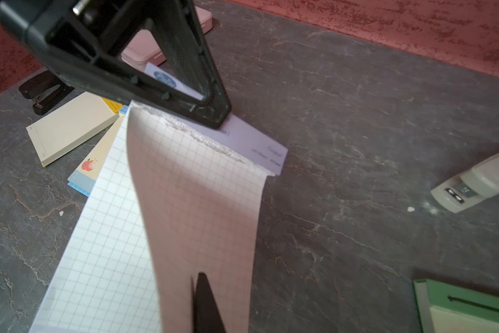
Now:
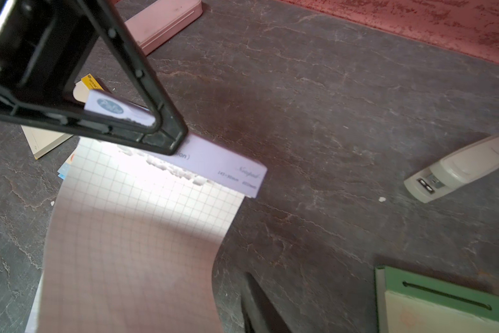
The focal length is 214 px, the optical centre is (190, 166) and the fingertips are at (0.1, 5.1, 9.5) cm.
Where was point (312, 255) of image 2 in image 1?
[345, 268]
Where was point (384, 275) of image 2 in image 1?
[426, 288]
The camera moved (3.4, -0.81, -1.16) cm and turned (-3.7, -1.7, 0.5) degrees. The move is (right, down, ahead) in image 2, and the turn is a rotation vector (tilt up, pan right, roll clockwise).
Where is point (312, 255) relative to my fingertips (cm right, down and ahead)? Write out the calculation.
In image 1: (345, 268)
Lens distortion: small
Without the rotation = (345, 268) rotated by (3.7, 1.7, -0.5) degrees = (351, 252)
Disparity in x = 351 - 312 = 39 px
Pixels from centre = 351 - 190 = 161 px
Depth = (focal length × move right - pixels from centre × move ahead) / disparity = (214 × 3.4 - 161 × (-1.16)) / 39 = (727.6 - (-186.76)) / 39 = 914.36 / 39 = 23.4 cm
Right of the camera ≈ 13.3 cm
Down from the camera ≈ 9.2 cm
From the fingertips = (right, down, depth) - fingertips = (13.3, 9.2, 23.4) - (0.1, 5.1, 9.5) = (13.2, 4.1, 13.9) cm
Is that point where the fingertips would close? no
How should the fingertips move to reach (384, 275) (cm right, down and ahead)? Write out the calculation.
In image 1: (426, 288)
Lens distortion: small
Without the rotation = (426, 288) rotated by (3.7, 1.7, -0.5) degrees = (433, 272)
Disparity in x = 433 - 384 = 49 px
Pixels from centre = 433 - 190 = 243 px
Depth = (focal length × move right - pixels from centre × move ahead) / disparity = (214 × 3.4 - 243 × (-1.16)) / 49 = (727.6 - (-281.88)) / 49 = 1009.48 / 49 = 20.6 cm
Right of the camera ≈ 18.7 cm
Down from the camera ≈ 9.8 cm
From the fingertips = (right, down, depth) - fingertips = (18.7, 9.8, 20.6) - (0.1, 5.1, 9.5) = (18.6, 4.7, 11.1) cm
Is that point where the fingertips would close? no
